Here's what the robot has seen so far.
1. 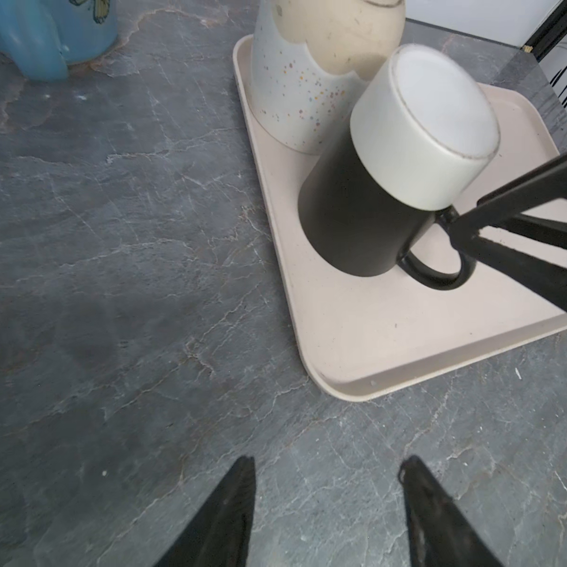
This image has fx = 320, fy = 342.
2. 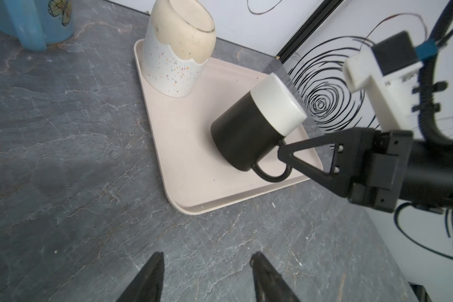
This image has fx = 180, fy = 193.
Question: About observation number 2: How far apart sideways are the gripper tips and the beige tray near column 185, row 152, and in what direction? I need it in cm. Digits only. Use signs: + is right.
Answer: -3.0

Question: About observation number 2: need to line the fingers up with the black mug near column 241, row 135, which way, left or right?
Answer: right

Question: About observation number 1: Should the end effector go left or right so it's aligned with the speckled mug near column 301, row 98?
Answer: left

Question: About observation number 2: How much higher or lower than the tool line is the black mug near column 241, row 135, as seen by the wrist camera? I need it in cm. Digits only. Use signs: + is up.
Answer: 1.2

